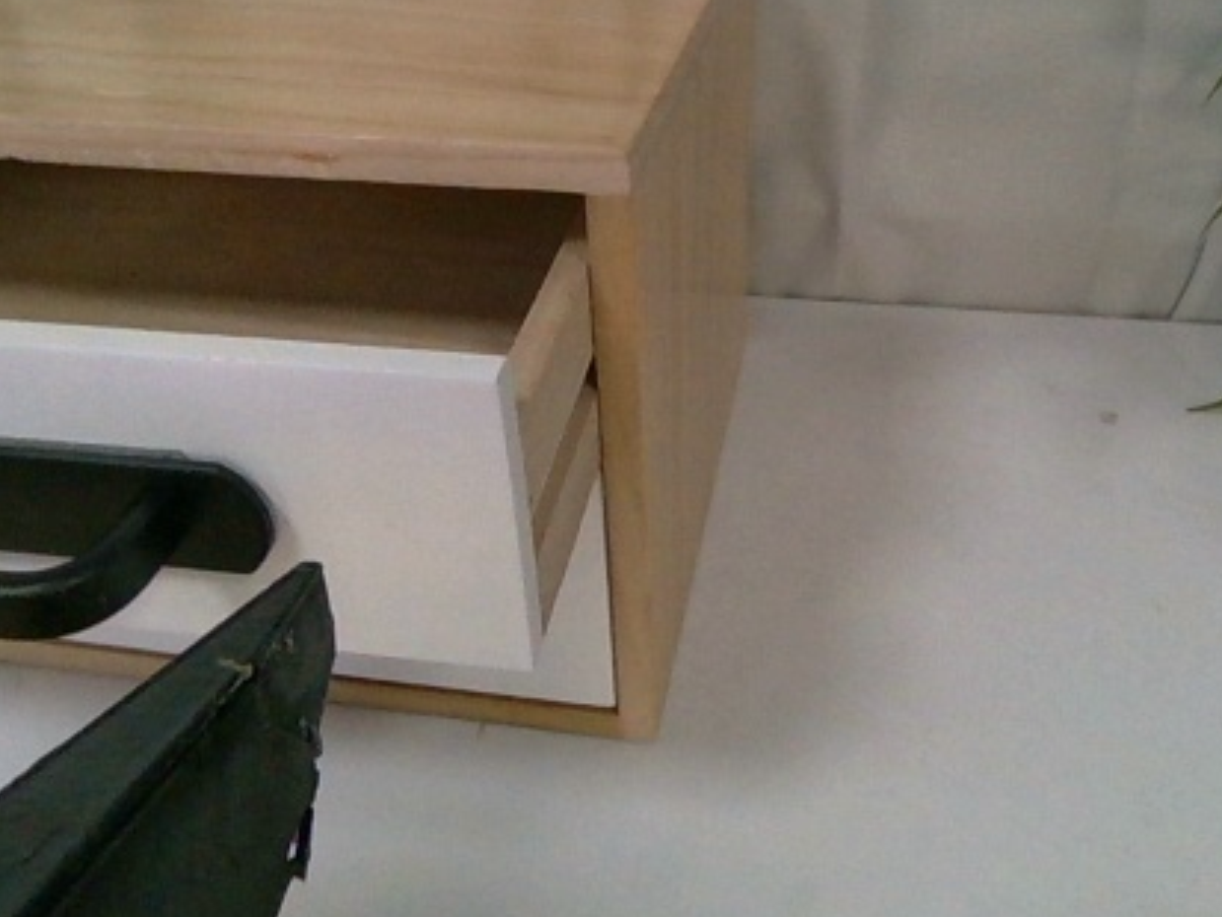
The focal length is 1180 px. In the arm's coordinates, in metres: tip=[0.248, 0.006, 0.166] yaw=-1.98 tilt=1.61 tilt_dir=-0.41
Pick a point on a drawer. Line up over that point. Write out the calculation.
Drawer: at (374, 462)
Spot straight below the gripper: below the picture
Gap right in the picture ≈ -0.073 m
Gap up in the picture ≈ 0.118 m
Picture right, in the arm's axes = (cos(yaw), sin(yaw)) = (cos(-1.98), sin(-1.98)) = (-0.398, -0.917)
Picture up, in the arm's axes = (-sin(yaw), cos(yaw)) = (0.917, -0.398)
Move = gap right × picture right + gap up × picture up = -0.073 × (-0.398, -0.917) + 0.118 × (0.917, -0.398) = (0.137, 0.020) m
Goal = tip + move = (0.248, 0.006) + (0.137, 0.020) = (0.385, 0.026) m
Length of the move = √(0.137² + 0.020²) = 0.138 m
Lined up already (within 0.02 m)? 0.138 ≥ 0.02, so no
